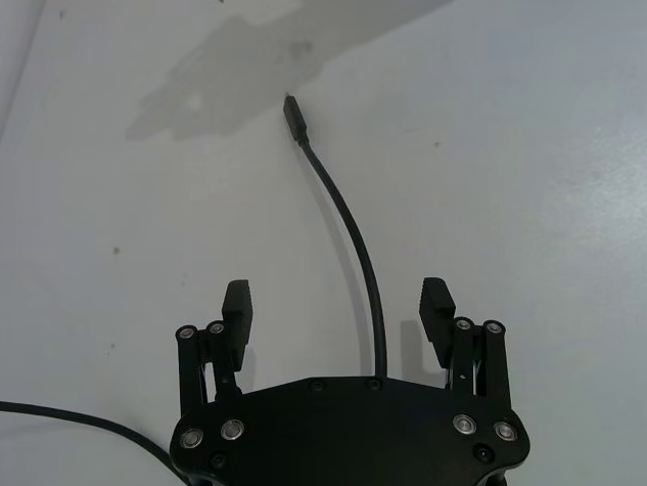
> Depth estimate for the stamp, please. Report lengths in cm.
I'd need a view that shows the stamp, and this one doesn't.
